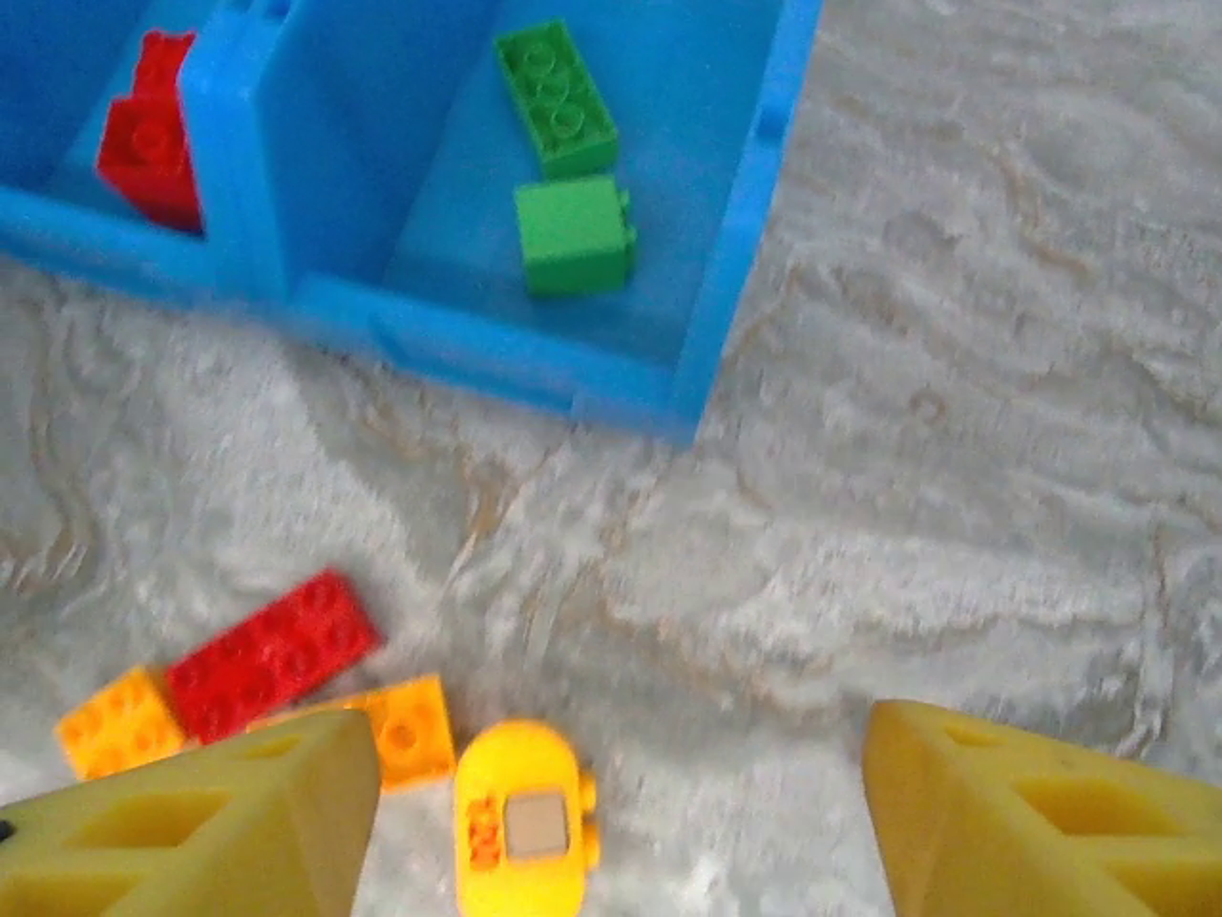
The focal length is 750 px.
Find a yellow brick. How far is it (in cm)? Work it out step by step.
Position in the image: (125, 726)
Edges: (63, 746), (169, 705)
Apparent size = √((169 - 63)² + (746 - 705)²) = 114 px
True size ≈ 3.5 cm
Depth = focal length · true size / apparent size = 750 · 3.5 / 114 = 23.0 cm
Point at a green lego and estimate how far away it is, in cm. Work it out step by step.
Position in the image: (569, 125)
Edges: (521, 116), (592, 86)
Apparent size = √((592 - 521)² + (116 - 86)²) = 77 px
True size ≈ 3.2 cm
Depth = focal length · true size / apparent size = 750 · 3.2 / 77 = 31.2 cm
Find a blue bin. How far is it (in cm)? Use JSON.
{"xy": [363, 153], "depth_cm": 26.5}
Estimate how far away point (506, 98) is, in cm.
32.9
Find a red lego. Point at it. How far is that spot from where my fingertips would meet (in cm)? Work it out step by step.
Where the fingertips would meet: pixel (622, 741), depth ≈ 9.3 cm
Red lego: pixel (270, 660), depth ≈ 24.9 cm
Ahead = object depth - fingertip depth = 24.9 - 9.3 = 15.6 cm
Right of the fingertips ≈ -11.6 cm
Down from the fingertips ≈ 3.2 cm
Distance = √(ahead² + right² + down²) = √(15.6² + (-11.6)² + 3.2²) = 19.7 cm
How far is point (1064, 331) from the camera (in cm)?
30.6
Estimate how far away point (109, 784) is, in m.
0.071
